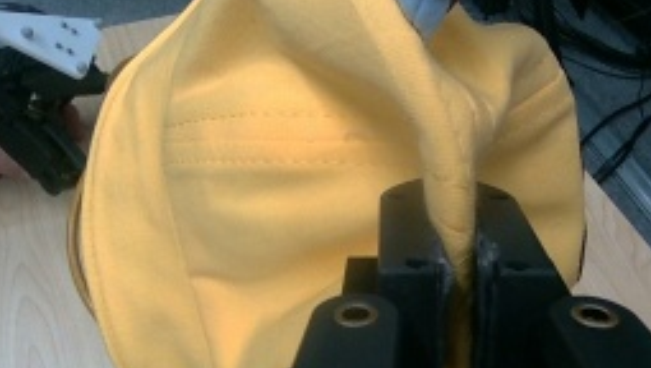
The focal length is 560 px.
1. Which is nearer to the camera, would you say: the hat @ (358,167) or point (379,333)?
point (379,333)
